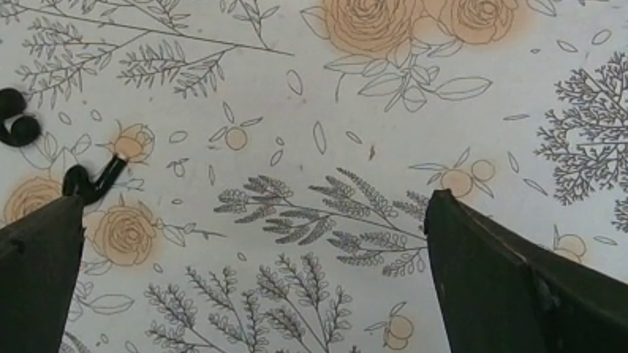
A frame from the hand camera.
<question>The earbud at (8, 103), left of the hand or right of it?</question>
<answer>Left.</answer>
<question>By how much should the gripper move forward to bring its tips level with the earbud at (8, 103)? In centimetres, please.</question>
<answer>Approximately 10.5 centimeters.</answer>
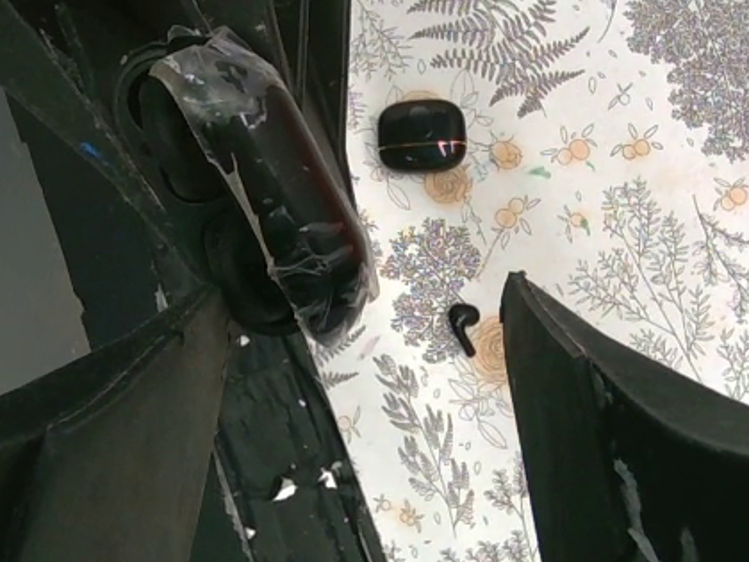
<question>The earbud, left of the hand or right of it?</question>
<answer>Right.</answer>
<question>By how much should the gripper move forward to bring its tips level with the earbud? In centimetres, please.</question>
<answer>Approximately 13.1 centimeters.</answer>
